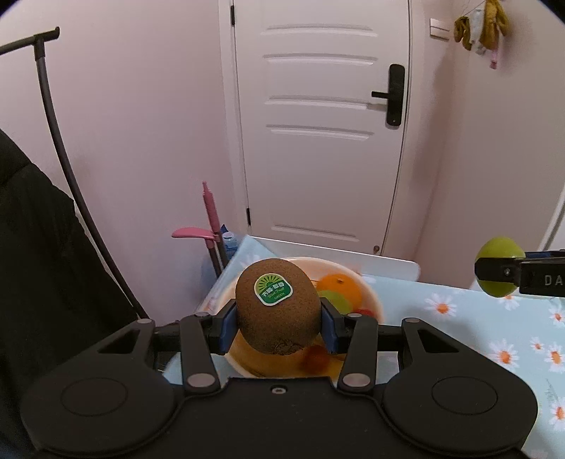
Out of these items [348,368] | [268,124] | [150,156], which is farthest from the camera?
[268,124]

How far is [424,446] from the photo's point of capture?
3.5cm

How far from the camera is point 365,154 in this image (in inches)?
44.15

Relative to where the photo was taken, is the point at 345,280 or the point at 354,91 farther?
the point at 354,91

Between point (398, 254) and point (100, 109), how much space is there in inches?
59.49

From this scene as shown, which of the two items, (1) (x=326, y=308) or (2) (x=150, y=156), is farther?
(2) (x=150, y=156)

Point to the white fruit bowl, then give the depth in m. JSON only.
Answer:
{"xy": [374, 300], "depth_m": 0.313}

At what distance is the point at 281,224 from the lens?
149.5 cm

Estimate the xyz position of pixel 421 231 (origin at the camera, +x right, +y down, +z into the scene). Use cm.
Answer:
(75.9, -6.8, 126.3)

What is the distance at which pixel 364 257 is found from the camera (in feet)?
1.25

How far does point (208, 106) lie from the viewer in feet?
3.34

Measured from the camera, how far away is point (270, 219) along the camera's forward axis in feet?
4.92

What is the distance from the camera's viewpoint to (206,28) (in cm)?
80.7

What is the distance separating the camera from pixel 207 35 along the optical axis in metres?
0.84

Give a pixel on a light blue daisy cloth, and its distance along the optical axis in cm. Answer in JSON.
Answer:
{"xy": [459, 318], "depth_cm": 31.2}

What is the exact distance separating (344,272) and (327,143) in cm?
94.6

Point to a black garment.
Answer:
(42, 265)

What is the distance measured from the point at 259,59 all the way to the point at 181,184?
2.208 ft

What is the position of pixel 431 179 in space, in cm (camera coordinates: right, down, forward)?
(72.5, -31.1, 108.1)

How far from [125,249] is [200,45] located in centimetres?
85.7

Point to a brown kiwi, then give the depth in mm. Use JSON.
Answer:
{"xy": [277, 307], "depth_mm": 124}
